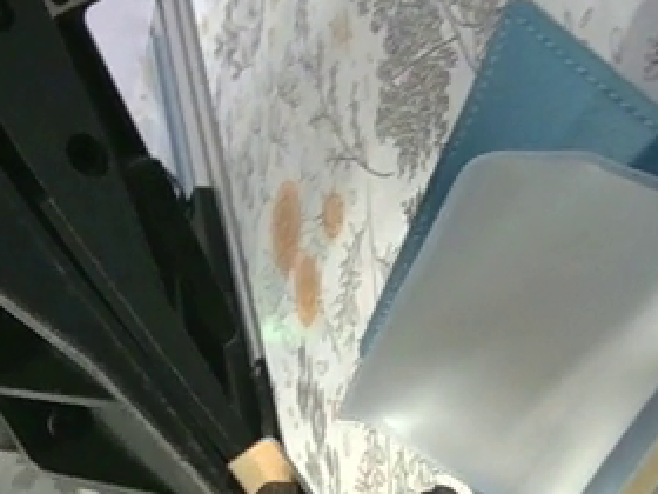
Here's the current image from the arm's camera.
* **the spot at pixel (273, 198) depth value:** 0.466 meters
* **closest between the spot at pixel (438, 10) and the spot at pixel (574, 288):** the spot at pixel (574, 288)
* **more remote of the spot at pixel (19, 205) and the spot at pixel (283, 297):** the spot at pixel (283, 297)
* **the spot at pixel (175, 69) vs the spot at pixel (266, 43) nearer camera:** the spot at pixel (266, 43)
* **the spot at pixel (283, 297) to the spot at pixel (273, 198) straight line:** 0.048 meters
